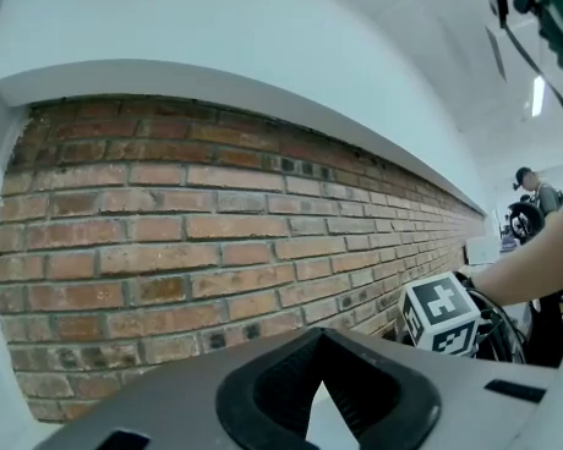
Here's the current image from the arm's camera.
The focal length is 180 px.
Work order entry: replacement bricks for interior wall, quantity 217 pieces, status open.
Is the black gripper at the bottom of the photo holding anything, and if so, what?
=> Nothing that can be seen
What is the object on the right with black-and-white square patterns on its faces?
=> A cube with printed markers
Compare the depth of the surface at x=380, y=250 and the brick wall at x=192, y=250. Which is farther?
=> The surface at x=380, y=250.
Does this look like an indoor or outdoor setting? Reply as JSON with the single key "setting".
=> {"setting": "indoor"}
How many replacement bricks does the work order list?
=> The work order lists 217 replacement bricks.
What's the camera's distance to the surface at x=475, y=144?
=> 239.1 centimetres.
